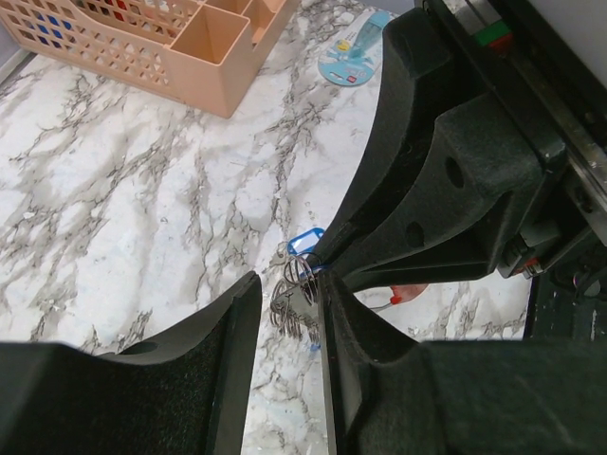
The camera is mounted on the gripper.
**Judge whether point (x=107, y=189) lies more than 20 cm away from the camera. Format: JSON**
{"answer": true}

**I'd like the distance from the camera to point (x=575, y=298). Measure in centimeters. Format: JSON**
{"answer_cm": 41.6}

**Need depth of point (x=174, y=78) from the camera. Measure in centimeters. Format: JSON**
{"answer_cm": 44.8}

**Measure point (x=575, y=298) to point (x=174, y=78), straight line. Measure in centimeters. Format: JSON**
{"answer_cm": 53.3}

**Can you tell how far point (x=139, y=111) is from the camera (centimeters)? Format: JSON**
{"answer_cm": 48.2}

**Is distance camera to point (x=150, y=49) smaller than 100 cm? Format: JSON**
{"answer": true}

